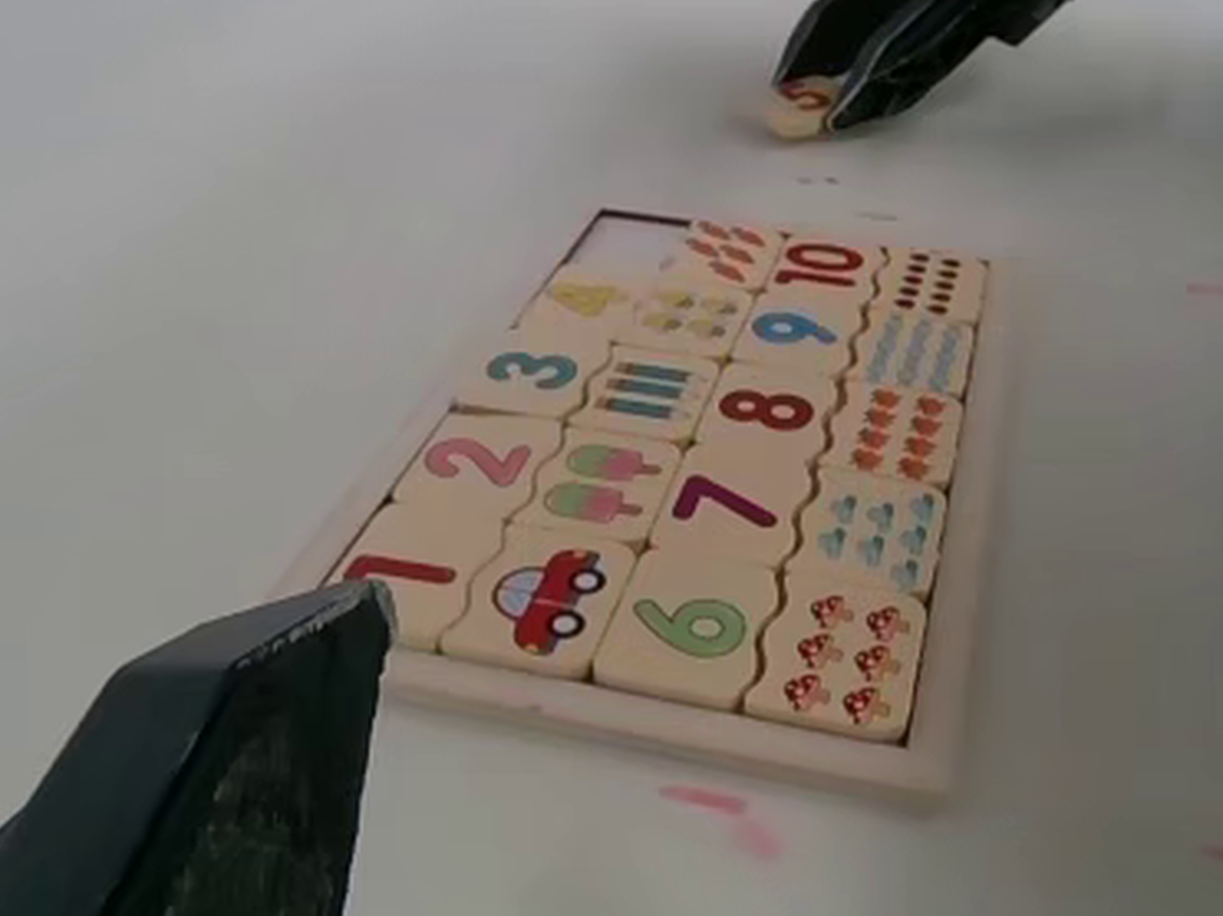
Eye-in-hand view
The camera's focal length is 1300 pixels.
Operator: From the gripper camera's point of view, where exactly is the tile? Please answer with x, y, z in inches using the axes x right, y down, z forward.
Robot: -0.1, 0.9, 9.5
